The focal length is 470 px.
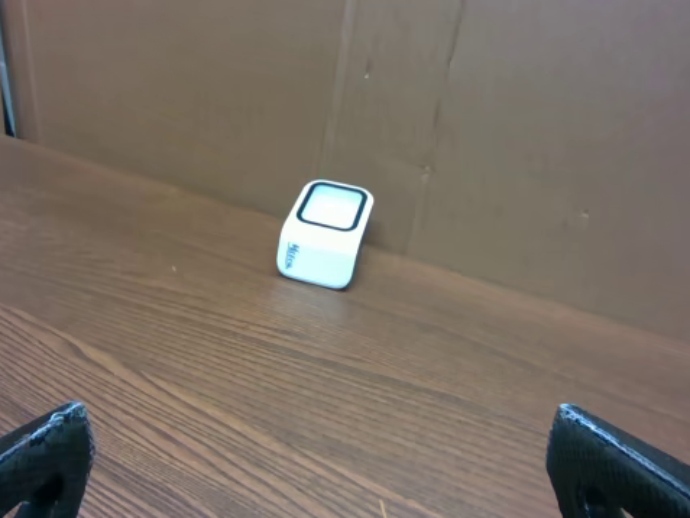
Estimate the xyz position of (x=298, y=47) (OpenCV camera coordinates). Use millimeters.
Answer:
(-62, -282, 620)

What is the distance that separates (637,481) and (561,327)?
0.512 m

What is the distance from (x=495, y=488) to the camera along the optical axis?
322 millimetres

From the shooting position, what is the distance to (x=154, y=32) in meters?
0.704

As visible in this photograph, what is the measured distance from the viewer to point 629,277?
0.561 meters

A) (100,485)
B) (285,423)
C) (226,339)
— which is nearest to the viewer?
(100,485)

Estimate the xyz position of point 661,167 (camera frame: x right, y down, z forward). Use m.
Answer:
(0.335, -0.097, 0.513)

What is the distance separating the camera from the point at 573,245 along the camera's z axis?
57.3 centimetres

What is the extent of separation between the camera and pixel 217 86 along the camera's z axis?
68.8 cm

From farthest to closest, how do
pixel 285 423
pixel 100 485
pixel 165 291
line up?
pixel 165 291 → pixel 285 423 → pixel 100 485

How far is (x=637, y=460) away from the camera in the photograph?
0.238ft

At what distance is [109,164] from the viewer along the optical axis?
0.833 meters

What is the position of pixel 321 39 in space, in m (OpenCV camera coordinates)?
(-0.031, -0.284, 0.605)

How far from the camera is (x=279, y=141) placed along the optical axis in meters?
0.677

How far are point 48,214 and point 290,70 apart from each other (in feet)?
1.226

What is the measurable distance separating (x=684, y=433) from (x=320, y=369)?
31.1 centimetres

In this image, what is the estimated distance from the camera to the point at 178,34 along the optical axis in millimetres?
687

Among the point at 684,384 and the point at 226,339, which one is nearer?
the point at 226,339

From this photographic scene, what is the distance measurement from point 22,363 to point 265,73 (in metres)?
0.479

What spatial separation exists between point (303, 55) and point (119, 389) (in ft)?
1.568

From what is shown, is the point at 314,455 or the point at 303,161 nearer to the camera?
the point at 314,455

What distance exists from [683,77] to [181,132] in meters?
0.655

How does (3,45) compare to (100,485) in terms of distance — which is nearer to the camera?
(100,485)
